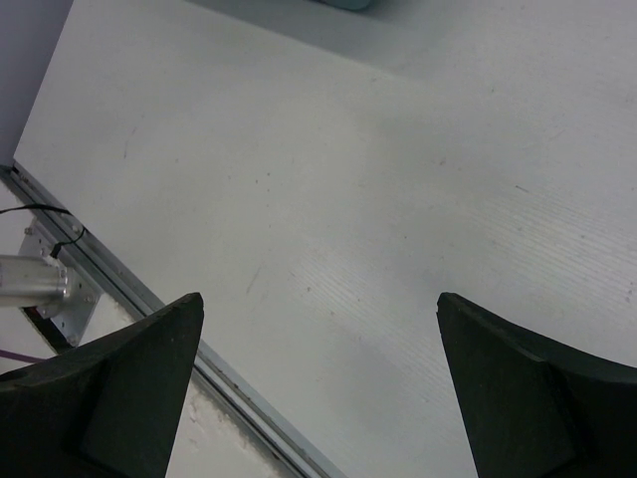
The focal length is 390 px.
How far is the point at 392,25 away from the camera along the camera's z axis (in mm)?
346

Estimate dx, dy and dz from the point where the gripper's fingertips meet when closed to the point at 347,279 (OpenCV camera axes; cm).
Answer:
(2.3, 0.9, 19.3)

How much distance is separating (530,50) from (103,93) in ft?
1.720

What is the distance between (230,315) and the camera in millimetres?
396

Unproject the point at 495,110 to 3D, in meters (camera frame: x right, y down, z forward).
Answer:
(0.132, -0.101, 0.299)

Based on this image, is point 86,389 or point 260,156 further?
point 260,156

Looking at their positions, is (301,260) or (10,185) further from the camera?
(10,185)

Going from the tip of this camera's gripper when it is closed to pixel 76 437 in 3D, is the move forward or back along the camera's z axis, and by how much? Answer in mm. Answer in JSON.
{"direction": "back", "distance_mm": 75}

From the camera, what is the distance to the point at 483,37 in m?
0.309

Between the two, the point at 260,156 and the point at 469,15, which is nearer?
the point at 469,15

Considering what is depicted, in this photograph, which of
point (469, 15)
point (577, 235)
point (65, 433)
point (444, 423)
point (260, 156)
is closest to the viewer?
point (65, 433)

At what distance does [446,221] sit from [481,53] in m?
0.137

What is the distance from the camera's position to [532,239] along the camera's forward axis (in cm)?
27.9

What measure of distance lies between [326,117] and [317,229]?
0.106 meters

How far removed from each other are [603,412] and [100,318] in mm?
532

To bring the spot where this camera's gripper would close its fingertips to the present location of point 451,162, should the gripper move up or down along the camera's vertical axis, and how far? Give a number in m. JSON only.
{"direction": "up", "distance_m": 0.086}

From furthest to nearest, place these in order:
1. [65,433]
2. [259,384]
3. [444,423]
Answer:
[259,384], [444,423], [65,433]

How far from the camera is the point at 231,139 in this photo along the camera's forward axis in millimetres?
418

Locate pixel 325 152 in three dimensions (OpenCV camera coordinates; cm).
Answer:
(0.2, -8.2, 36.3)

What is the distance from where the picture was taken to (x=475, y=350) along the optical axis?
0.112 meters

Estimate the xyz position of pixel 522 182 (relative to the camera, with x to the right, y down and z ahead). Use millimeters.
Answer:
(146, -43, 285)

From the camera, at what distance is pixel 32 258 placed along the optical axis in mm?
497

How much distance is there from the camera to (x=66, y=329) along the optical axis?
50.7 cm

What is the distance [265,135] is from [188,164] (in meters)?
0.107

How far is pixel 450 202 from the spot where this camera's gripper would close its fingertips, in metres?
0.196

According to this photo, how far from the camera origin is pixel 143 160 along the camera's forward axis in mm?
481

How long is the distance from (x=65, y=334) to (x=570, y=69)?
615mm
